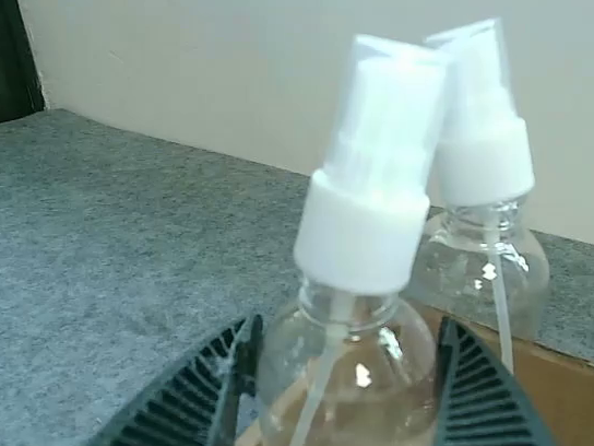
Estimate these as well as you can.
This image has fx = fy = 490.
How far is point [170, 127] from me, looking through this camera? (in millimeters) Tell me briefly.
The range from the camera to point [170, 127] is 491 mm.

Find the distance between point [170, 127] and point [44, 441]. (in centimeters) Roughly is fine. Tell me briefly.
The distance of point [170, 127] from point [44, 441] is about 35 cm.

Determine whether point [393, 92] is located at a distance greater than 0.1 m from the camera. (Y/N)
N

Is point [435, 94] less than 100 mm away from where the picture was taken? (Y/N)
Y

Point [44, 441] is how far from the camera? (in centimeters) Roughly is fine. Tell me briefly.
Along the camera's viewing axis, point [44, 441] is 19 cm out.

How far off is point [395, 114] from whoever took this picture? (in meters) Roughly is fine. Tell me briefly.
Point [395, 114] lies at roughly 0.08 m from the camera.

